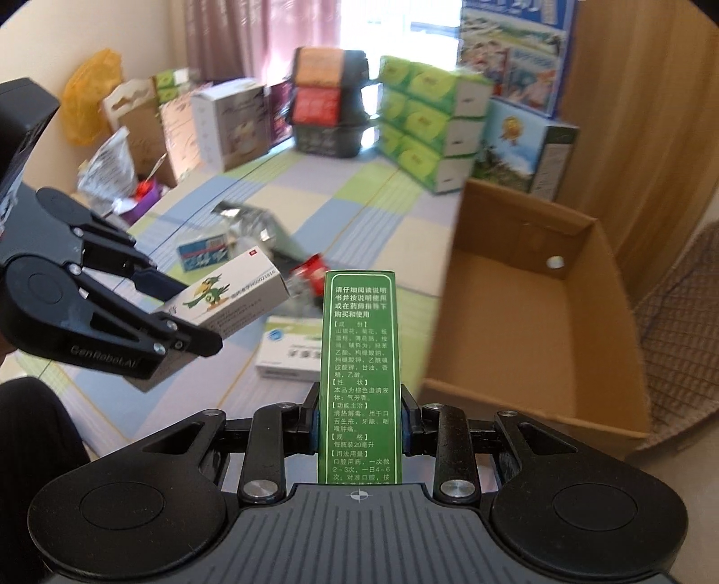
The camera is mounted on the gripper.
distance camera to the spot at pixel (267, 300) ... 0.216 m
the spot at pixel (571, 503)/the spot at pixel (433, 245) closer to camera ... the spot at pixel (571, 503)
lens-to-spot at pixel (361, 348) distance ... 0.119 m
